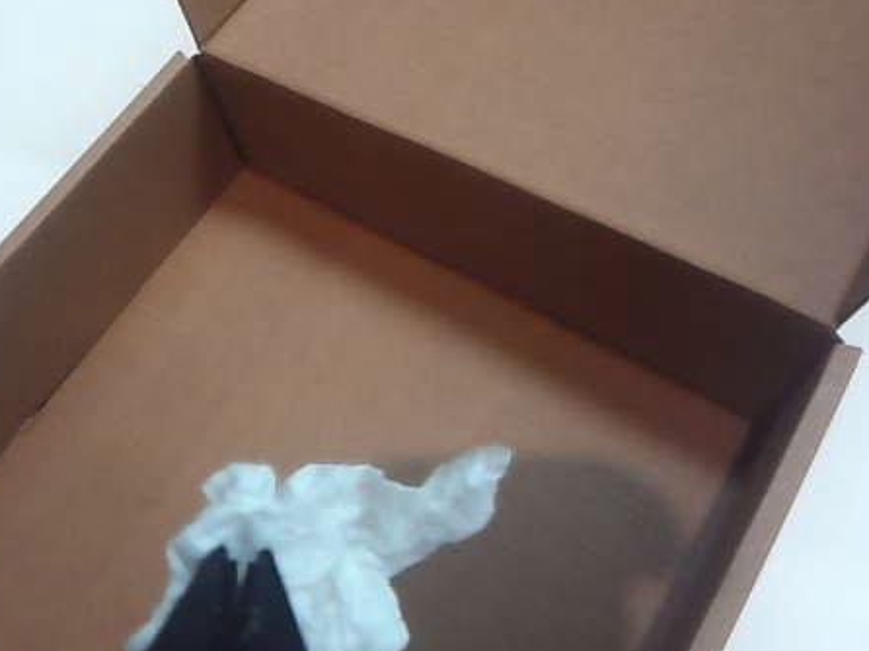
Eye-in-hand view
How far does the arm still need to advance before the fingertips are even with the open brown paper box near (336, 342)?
~16.2 centimeters
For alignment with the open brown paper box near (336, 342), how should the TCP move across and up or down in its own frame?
0.8 centimeters to the right, then 9.4 centimeters down
